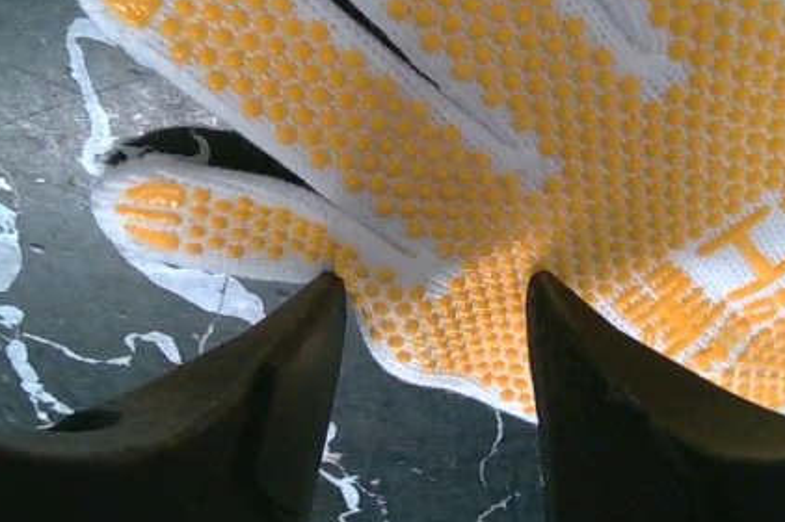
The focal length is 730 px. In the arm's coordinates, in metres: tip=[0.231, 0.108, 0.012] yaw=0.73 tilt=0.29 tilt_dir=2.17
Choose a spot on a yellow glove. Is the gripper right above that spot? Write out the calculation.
Yellow glove: at (629, 104)
Going straight down, the gripper lands at: (435, 287)
Offset right in the image ≈ 0.032 m
Offset up in the image ≈ 0.044 m
Image right, in the arm's axes = (cos(yaw), sin(yaw)) = (cos(0.73), sin(0.73)) = (0.745, 0.667)
Image up, in the arm's axes = (-sin(yaw), cos(yaw)) = (-0.667, 0.745)
Move = offset right × image right + offset up × image up = 0.032 × (0.745, 0.667) + 0.044 × (-0.667, 0.745) = (-0.006, 0.054) m
Goal = tip + move = (0.231, 0.108) + (-0.006, 0.054) = (0.225, 0.162) m
Distance to move = √((-0.006)² + 0.054²) = 0.054 m
Lined up (within 0.02 m)? 0.054 ≥ 0.02, so no
